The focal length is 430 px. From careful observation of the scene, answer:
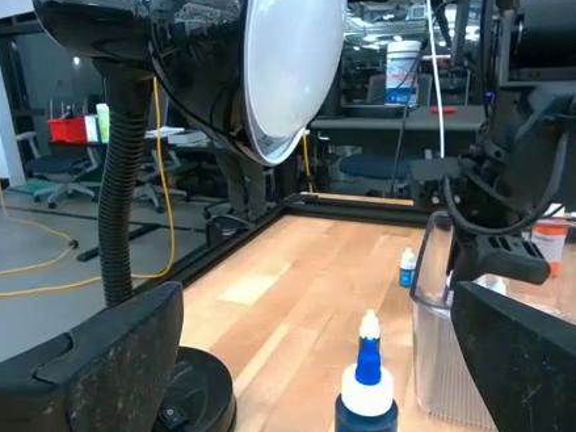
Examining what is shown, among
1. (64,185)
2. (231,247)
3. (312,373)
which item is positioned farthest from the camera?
(64,185)

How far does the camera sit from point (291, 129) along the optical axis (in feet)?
0.69

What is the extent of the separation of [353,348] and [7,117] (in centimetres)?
389.9

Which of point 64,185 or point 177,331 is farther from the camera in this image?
point 64,185

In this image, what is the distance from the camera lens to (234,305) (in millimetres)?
494

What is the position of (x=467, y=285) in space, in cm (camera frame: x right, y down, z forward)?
(4.3, 1.7, 10.2)

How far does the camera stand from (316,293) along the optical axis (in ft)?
1.70

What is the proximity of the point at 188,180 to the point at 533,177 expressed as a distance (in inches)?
103.17

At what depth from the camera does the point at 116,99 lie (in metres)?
0.24

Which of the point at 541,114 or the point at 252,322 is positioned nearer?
the point at 541,114

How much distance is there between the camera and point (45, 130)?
3.48 metres

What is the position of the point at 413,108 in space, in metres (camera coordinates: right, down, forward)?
(0.299, -0.256, 1.021)

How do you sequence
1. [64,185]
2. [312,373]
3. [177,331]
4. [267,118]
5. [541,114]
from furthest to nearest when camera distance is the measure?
[64,185]
[312,373]
[541,114]
[267,118]
[177,331]

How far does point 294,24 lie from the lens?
187 mm

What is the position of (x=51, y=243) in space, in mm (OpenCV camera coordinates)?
(-1237, 145, 2193)

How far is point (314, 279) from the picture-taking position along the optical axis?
0.56 metres

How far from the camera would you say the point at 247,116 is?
18.0cm

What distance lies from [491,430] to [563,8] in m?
0.31

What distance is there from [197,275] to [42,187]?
2.97m

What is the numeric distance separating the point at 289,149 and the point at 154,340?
158 millimetres

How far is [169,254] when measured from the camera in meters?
2.03

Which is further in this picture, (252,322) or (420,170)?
(252,322)

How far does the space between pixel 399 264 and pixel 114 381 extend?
1.830ft
